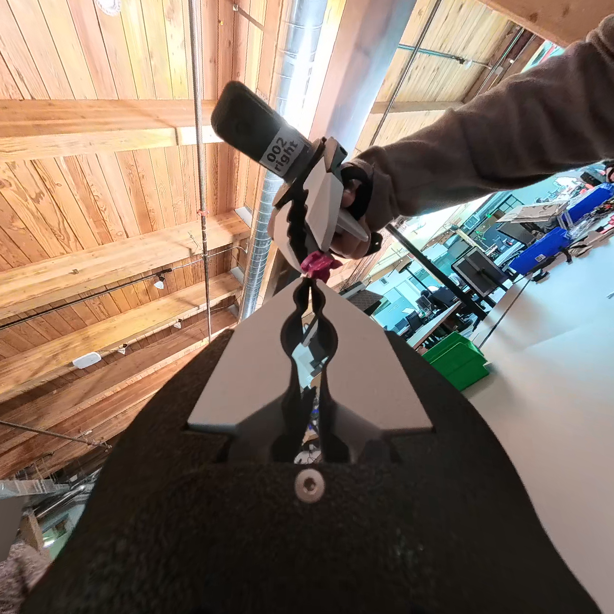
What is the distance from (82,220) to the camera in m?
2.30

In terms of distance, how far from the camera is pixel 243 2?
6.130 ft

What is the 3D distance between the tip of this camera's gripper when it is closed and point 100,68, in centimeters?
253.5

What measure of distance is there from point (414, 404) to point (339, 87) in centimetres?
267.7

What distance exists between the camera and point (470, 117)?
22.8 centimetres

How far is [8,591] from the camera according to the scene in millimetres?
401

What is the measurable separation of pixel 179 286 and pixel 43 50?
269.3 cm

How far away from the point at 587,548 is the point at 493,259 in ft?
16.50

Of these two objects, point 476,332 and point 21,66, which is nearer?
point 476,332

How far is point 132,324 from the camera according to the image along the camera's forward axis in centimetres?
348.0

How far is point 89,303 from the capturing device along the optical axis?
306.6 centimetres

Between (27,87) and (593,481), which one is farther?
(27,87)

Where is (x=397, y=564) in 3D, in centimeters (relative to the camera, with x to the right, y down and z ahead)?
(1.4, 4.1, 4.1)

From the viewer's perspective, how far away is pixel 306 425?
78.7 cm

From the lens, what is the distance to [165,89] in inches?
77.28

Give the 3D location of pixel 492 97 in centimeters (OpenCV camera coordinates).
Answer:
(15.9, -18.0, 22.1)

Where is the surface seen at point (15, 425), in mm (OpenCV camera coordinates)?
(-3348, 1365, 2959)

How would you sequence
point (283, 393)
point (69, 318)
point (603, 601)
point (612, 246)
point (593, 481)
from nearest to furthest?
point (283, 393)
point (603, 601)
point (593, 481)
point (612, 246)
point (69, 318)

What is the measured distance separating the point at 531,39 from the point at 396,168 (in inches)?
263.12

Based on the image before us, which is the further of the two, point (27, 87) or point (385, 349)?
point (27, 87)

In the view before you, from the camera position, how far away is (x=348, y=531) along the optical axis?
0.04 m

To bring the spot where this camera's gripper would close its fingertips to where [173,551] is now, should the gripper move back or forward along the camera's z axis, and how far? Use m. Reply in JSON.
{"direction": "back", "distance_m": 0.110}

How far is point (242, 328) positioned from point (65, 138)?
225.6cm

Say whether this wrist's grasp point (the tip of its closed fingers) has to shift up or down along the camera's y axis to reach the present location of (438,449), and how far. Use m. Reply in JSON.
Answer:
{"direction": "down", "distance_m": 0.048}

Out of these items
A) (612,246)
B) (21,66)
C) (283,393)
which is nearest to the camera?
(283,393)

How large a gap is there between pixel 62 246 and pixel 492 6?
3417 mm

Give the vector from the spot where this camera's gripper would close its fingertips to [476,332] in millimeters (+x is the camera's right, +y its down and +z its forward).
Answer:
(856, 146, 1153)
